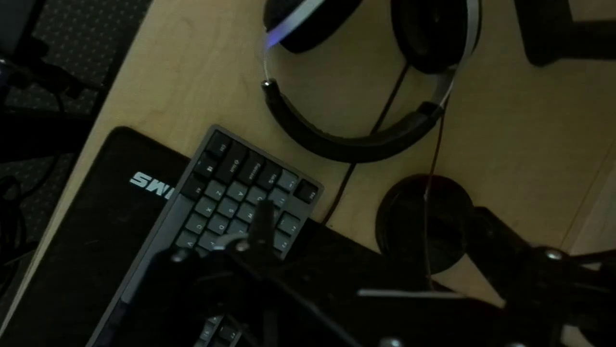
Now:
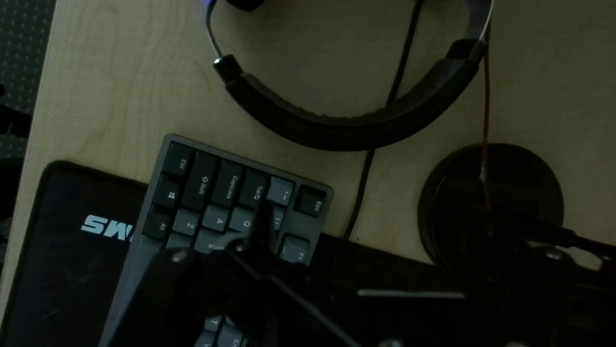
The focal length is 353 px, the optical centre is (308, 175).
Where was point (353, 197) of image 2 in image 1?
[334, 195]
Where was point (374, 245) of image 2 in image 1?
[342, 232]
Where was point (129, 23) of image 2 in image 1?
[199, 37]
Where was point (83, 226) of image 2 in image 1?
[131, 179]
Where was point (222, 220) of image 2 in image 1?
[242, 193]
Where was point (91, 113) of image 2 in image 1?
[156, 96]
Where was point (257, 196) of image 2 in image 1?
[271, 181]
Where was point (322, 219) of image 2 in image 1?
[311, 207]
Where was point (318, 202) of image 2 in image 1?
[313, 193]
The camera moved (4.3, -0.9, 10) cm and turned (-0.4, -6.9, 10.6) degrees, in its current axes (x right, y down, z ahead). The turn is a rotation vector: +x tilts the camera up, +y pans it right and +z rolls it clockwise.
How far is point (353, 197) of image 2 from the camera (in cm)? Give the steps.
Match in image 1: (334, 195)
Lens distortion: small
Without the rotation = (334, 195) rotated by (0.4, 6.9, -10.6) degrees = (380, 184)
Shift in x = 380 - 353 = 27 px
Pixels from centre = 380 - 308 = 72 px
Depth = (focal length * move right - pixels from centre * move ahead) / shift = (353 * 4.3 - 72 * 10) / 27 = (1517.9 - 720) / 27 = 797.9 / 27 = 29.6 cm
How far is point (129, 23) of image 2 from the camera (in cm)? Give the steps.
Match in image 1: (199, 37)
Lens distortion: small
Without the rotation = (199, 37) rotated by (0.4, 6.9, -10.6) degrees = (221, 57)
Shift in x = 221 - 129 = 92 px
Pixels from centre = 221 - 308 = -87 px
Depth = (focal length * move right - pixels from centre * move ahead) / shift = (353 * 4.3 - (-87) * 10) / 92 = (1517.9 - (-870)) / 92 = 2387.9 / 92 = 26.0 cm
